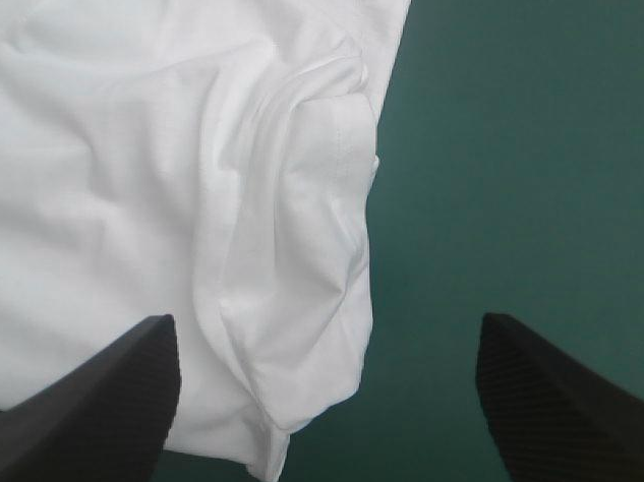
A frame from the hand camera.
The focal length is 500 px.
Depth reading at the spot at pixel column 487, row 163, in centimetres? Leave out the unit. -> 28
please estimate depth for the spot at pixel column 239, row 306
Report lengths in centimetres. Leave out the unit. -> 27
Find the depth of the spot at pixel column 104, row 44. Report lengths in centimetres. Leave out the unit. -> 26
Measured from the camera, is the spot at pixel column 91, row 335 farther than the spot at pixel column 600, row 433? -> yes
